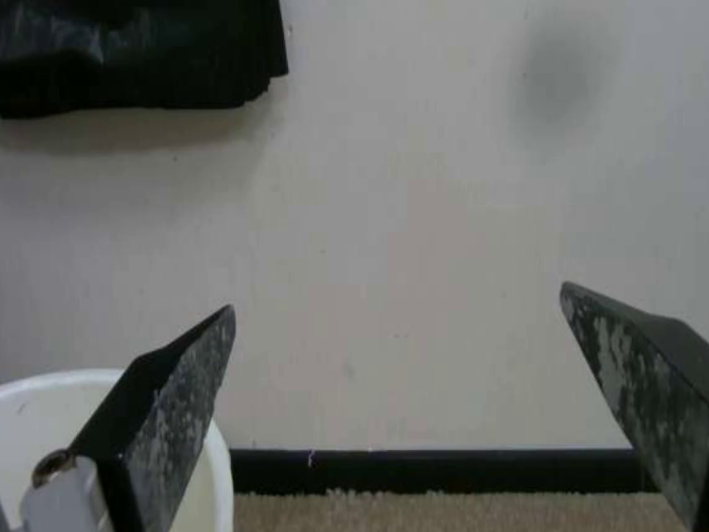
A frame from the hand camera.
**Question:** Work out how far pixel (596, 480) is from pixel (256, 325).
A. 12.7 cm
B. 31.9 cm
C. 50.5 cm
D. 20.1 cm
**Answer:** C

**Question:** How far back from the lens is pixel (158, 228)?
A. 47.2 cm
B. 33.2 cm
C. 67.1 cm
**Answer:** A

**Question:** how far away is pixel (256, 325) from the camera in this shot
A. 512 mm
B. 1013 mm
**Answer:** A

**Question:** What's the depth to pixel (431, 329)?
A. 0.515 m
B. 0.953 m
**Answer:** A

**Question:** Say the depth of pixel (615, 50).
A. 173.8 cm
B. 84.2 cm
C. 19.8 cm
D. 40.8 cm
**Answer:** D

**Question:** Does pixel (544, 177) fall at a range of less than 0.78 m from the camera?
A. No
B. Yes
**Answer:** B

